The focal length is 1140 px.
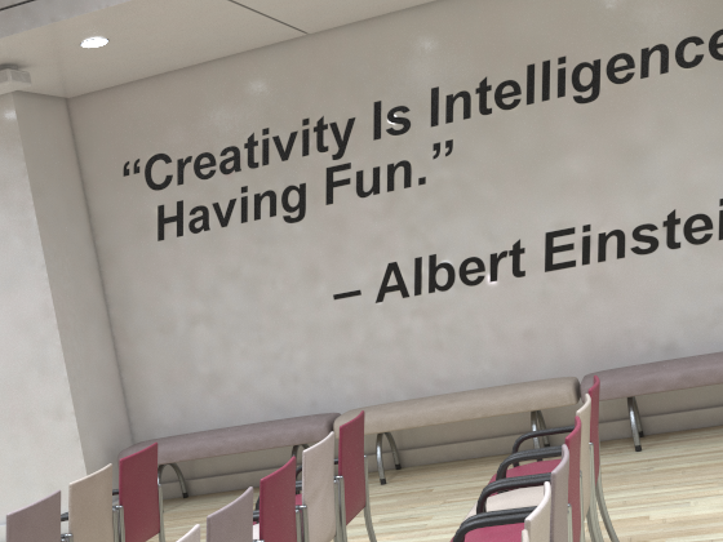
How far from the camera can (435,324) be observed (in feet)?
29.4

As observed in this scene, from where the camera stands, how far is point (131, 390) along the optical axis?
9703 millimetres

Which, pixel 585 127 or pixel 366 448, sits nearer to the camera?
pixel 585 127

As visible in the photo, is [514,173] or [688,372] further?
[514,173]

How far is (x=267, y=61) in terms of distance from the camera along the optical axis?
30.2 ft

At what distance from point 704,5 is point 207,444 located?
4.93 metres

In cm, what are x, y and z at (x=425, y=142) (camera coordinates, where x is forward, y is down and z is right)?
(890, -100, 49)

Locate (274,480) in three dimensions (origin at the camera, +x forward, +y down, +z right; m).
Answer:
(4.74, 0.87, -0.36)

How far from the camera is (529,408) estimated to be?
8240 millimetres

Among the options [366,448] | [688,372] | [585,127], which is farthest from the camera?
[366,448]

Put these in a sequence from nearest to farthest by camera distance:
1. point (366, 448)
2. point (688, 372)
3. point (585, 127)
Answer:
point (688, 372)
point (585, 127)
point (366, 448)

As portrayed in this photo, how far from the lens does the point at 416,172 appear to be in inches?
352

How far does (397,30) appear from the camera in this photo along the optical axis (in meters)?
8.90

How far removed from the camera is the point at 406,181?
29.4 ft

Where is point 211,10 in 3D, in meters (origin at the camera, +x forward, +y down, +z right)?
(7.58, -1.74, -1.00)

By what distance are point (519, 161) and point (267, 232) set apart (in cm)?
210

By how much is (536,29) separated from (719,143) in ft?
5.15

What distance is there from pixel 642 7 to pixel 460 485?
3692 millimetres

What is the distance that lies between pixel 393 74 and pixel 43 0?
292 centimetres

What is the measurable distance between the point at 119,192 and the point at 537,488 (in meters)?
5.43

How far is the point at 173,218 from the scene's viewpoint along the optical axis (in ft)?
31.1

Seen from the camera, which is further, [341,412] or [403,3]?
[341,412]

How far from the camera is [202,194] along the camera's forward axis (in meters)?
9.42
